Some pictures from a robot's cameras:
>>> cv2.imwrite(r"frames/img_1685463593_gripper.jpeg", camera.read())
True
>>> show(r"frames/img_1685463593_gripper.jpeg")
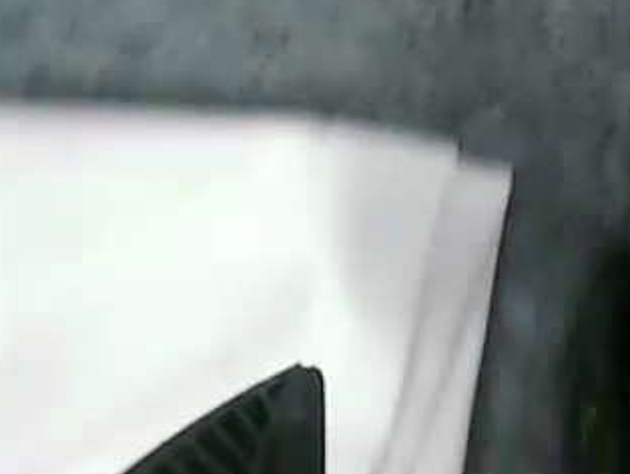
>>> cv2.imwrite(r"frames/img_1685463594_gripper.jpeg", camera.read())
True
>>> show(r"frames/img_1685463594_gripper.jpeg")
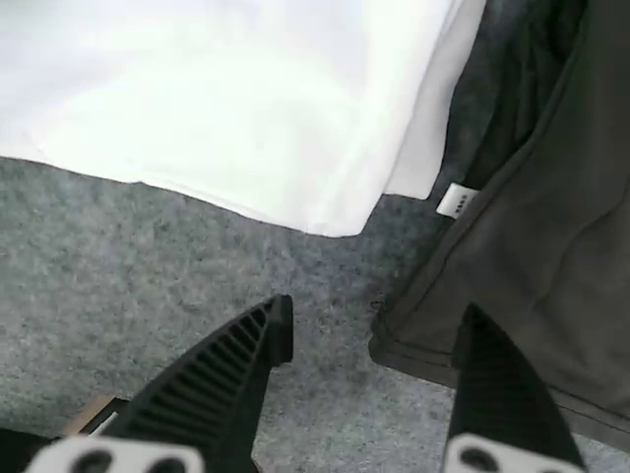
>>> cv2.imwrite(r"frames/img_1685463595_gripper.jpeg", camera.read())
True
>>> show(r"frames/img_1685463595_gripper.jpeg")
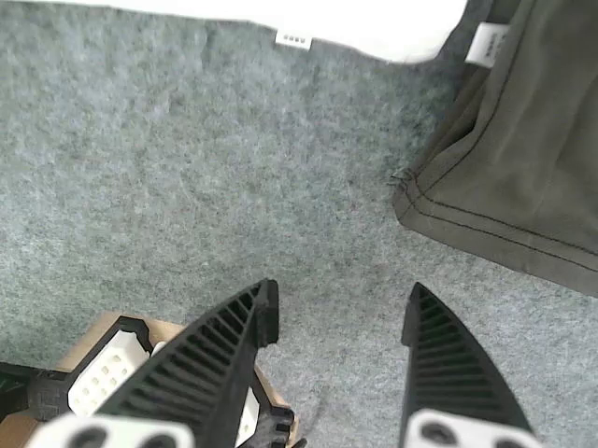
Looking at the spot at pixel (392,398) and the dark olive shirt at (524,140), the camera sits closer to the dark olive shirt at (524,140).
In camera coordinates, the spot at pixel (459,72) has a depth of 7.1 in.
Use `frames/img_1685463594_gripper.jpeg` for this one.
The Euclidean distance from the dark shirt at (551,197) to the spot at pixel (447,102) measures 2.0 in.
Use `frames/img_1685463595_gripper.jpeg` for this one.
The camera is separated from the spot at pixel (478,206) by 7.0 in.
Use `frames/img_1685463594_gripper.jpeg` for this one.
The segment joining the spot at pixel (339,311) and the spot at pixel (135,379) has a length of 5.0 in.
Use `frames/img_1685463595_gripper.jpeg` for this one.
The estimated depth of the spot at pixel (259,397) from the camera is 10.3 in.
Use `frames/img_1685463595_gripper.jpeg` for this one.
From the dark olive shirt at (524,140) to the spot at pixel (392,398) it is 6.8 in.
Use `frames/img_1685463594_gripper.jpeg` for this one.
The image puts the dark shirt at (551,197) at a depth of 6.2 in.
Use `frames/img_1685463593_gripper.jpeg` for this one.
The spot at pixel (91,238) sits 6.1 in from the camera.
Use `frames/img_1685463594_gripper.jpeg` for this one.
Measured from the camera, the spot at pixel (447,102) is 6.5 in away.
